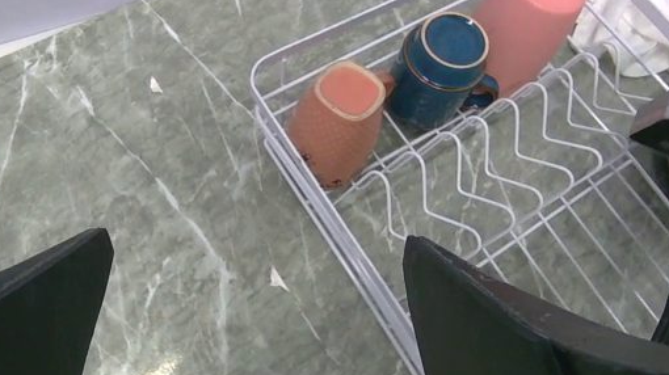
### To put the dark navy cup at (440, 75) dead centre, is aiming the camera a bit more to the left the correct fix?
No

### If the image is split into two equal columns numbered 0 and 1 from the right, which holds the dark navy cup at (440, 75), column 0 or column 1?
Column 0

